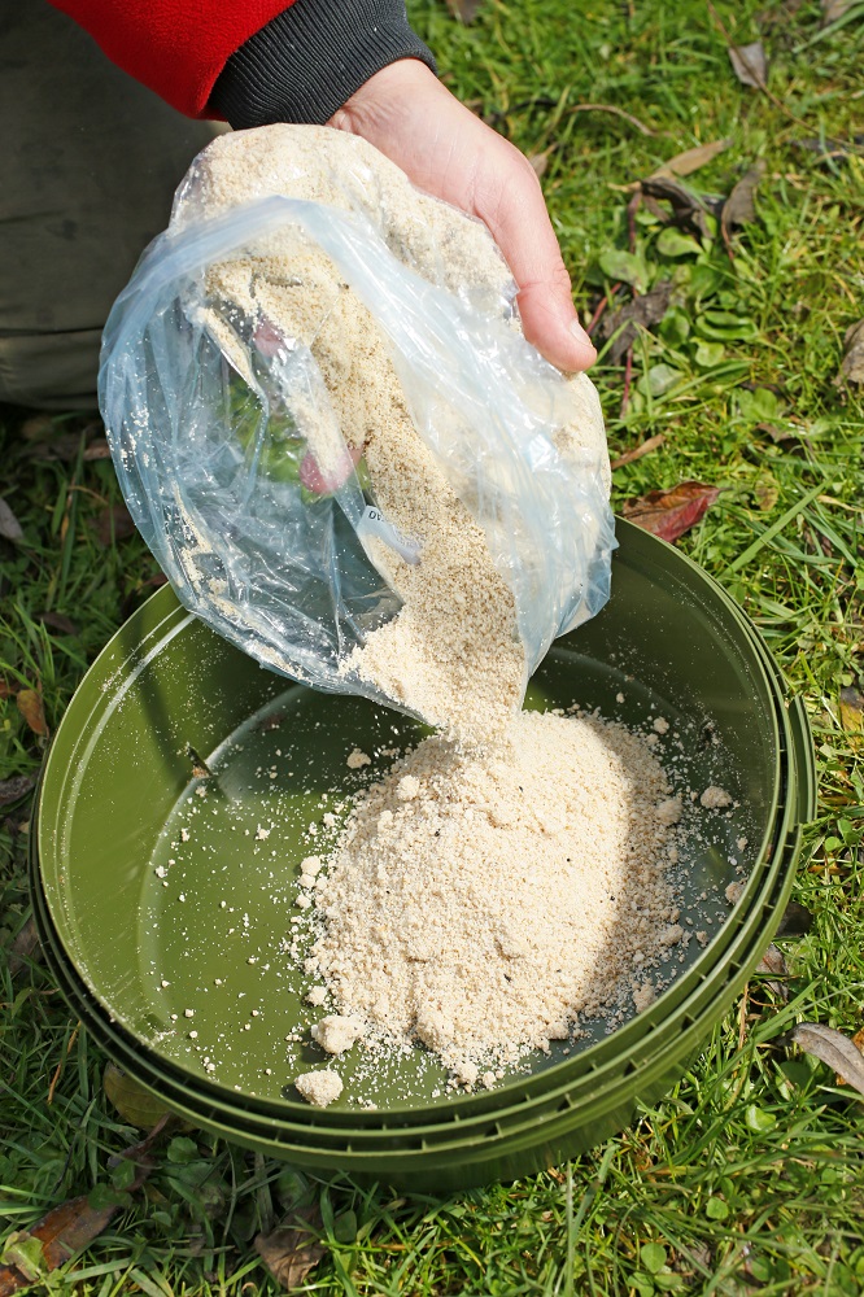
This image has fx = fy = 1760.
the camera and the clear plastic bag at pixel (295, 459) more than 20 in apart? yes
What's the range from the camera to the fallen leaves at pixel (671, 509)? Somewhere near 31.1 in.
I want to know how far the point at (188, 929) is from the camera. 27.8 in from the camera.
Tell me the distance from the viewpoint to the point at (775, 318). 33.2 in, roughly.
How much distance separates the camera from the point at (180, 808)? I'd say 29.3 in.
